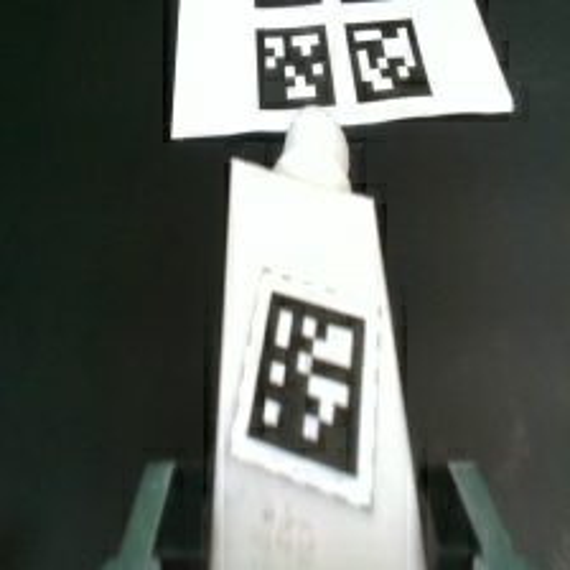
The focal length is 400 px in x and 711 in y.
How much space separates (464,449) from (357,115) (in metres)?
0.13

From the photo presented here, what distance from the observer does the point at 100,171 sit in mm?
226

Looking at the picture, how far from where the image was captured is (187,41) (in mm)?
270

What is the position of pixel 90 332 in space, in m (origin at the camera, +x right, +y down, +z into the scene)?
(-0.093, 0.014, 0.189)

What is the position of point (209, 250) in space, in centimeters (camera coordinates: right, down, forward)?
(-4.1, -0.9, 20.8)

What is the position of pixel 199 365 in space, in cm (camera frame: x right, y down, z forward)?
(-4.1, 2.2, 18.4)

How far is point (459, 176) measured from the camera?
0.23m

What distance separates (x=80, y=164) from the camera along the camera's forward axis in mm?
228

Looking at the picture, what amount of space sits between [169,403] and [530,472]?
6.11 inches

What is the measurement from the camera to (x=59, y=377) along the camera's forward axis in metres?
0.18

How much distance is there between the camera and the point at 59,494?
0.16m

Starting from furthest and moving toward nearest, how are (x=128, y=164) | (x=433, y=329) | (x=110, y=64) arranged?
(x=110, y=64)
(x=128, y=164)
(x=433, y=329)

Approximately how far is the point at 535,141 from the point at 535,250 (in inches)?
1.99

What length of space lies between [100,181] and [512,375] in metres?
0.22

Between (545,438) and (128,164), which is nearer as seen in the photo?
(545,438)

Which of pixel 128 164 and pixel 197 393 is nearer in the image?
pixel 197 393

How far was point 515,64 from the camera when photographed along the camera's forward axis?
0.873ft

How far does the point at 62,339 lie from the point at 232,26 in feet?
0.52

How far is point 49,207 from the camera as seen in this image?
0.709 feet

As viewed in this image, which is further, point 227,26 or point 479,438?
point 227,26

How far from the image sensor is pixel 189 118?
0.797 feet

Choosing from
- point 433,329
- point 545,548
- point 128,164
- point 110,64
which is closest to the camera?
point 545,548

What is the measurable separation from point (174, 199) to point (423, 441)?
144 millimetres
